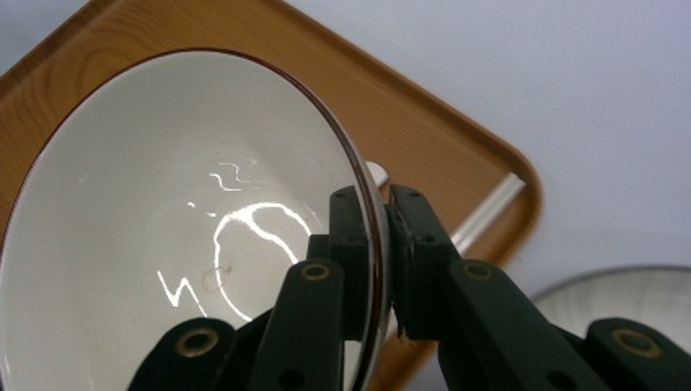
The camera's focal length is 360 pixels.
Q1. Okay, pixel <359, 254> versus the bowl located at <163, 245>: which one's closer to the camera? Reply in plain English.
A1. Between pixel <359, 254> and the bowl located at <163, 245>, the lens is nearest to pixel <359, 254>.

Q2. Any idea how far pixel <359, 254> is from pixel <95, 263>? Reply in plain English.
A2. Pixel <359, 254> and pixel <95, 263> are 13.8 cm apart.

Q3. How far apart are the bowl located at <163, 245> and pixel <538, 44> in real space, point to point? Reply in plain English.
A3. The Euclidean distance from the bowl located at <163, 245> to pixel <538, 44> measures 24.0 cm.

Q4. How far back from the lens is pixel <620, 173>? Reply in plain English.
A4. In this image, the depth of pixel <620, 173> is roughly 18.3 cm.

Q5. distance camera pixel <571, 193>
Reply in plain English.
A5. The distance between the camera and pixel <571, 193> comes out to 18.4 cm.

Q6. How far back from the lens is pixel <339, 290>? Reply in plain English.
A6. The distance between the lens and pixel <339, 290> is 6.5 cm.

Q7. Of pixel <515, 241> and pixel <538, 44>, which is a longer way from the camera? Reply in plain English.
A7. Measured from the camera, the farther of pixel <515, 241> and pixel <538, 44> is pixel <538, 44>.

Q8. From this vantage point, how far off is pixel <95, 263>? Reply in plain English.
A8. Measured from the camera, pixel <95, 263> is 15.4 cm away.

